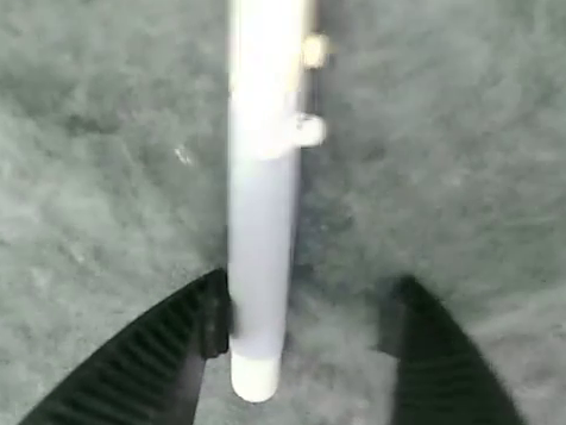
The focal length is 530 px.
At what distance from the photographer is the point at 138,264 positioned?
0.380 ft

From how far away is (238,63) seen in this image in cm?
8.9

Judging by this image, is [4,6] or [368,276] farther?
[368,276]

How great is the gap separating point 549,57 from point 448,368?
0.06 m

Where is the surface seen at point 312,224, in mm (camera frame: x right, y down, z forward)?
(6, 2, 109)

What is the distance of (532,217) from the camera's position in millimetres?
106

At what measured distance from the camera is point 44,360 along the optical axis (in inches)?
5.15

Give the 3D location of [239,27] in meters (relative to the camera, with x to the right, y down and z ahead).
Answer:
(-0.007, -0.030, 0.086)

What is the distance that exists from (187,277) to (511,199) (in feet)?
0.22

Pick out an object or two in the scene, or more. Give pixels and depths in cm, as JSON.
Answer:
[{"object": "white pen", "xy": [263, 135], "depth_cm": 9.3}]

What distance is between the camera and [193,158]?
0.338 ft

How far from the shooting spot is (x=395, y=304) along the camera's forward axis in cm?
11.7

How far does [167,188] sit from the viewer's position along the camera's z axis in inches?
4.19

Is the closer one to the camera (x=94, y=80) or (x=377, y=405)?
(x=94, y=80)

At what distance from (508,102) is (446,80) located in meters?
0.01

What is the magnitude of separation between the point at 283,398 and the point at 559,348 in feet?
0.21

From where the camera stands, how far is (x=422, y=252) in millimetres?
111
